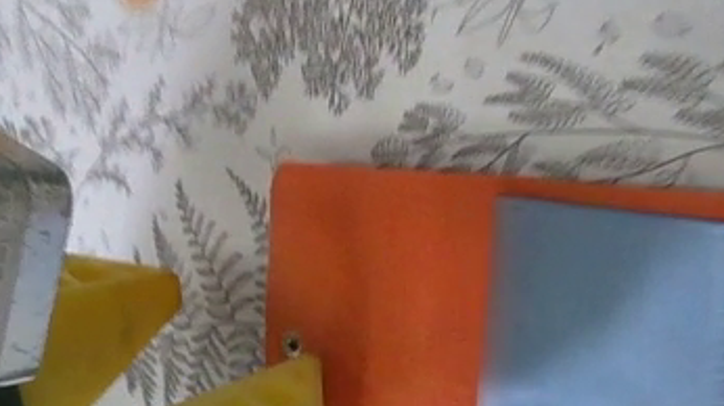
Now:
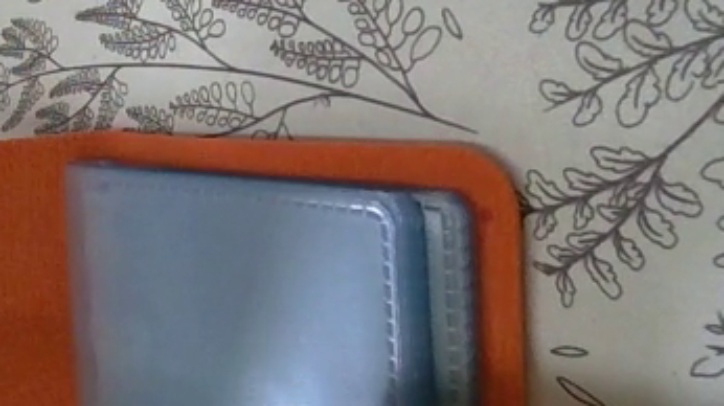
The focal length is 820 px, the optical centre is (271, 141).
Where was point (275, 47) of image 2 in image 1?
[679, 114]
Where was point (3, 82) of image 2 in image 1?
[401, 151]
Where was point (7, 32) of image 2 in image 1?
[409, 114]
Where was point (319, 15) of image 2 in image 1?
[719, 93]
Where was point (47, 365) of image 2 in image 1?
[465, 348]
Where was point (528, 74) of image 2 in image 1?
out of view
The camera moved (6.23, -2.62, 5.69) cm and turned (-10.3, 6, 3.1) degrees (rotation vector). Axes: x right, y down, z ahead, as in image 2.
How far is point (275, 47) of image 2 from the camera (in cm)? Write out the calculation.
Match in image 1: (679, 114)
Lens distortion: small
With the camera's turn undone = (679, 114) rotated by (10.3, -6, -3.1) degrees = (579, -51)
Disparity in x = 579 - 275 = 304 px
Pixels from centre = 579 - 271 = 308 px
Depth = (focal length * move right - pixels from centre * move ahead) / disparity = (820 * 6.23 - 308 * 5.69) / 304 = (5108.6 - 1752.52) / 304 = 3356.08 / 304 = 11.0 cm
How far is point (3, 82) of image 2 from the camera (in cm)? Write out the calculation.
Match in image 1: (401, 151)
Lens distortion: small
With the camera's turn undone = (401, 151) rotated by (10.3, -6, -3.1) degrees = (312, -2)
Disparity in x = 312 - 3 = 309 px
Pixels from centre = 312 - 271 = 41 px
Depth = (focal length * move right - pixels from centre * move ahead) / disparity = (820 * 6.23 - 41 * 5.69) / 309 = (5108.6 - 233.29) / 309 = 4875.31 / 309 = 15.8 cm
